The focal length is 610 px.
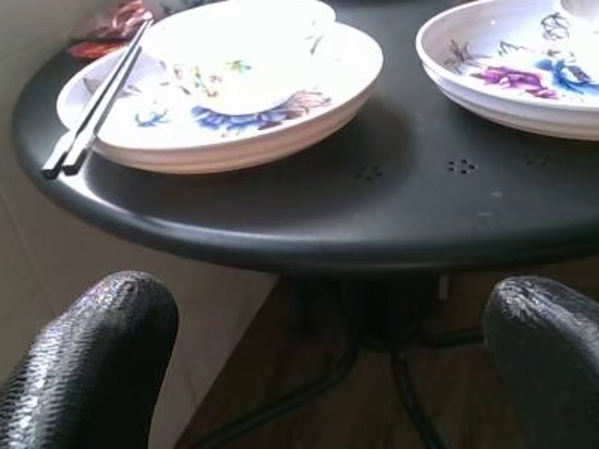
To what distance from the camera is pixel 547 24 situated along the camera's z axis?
0.476 meters

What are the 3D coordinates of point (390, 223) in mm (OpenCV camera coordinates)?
(46, 0, 308)

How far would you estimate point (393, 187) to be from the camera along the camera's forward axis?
0.336 metres

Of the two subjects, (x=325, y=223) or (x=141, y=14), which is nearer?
(x=325, y=223)

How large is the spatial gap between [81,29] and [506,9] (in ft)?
1.427

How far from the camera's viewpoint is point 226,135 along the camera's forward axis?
397 millimetres

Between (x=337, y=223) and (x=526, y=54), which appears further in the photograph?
(x=526, y=54)

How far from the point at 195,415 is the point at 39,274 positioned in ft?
1.619

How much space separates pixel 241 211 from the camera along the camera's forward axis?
1.089ft

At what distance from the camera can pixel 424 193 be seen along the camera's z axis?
32.7 cm

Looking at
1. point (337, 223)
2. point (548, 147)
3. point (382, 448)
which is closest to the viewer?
point (337, 223)

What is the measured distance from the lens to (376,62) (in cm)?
39.6

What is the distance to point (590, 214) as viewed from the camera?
29.8 centimetres

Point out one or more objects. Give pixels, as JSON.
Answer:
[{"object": "white bowl", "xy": [240, 50]}]

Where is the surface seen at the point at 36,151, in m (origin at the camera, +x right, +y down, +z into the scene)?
(-0.182, -0.050, 0.422)

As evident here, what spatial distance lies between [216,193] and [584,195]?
0.646 ft

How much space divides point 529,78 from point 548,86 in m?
0.016

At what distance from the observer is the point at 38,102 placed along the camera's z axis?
0.503 m
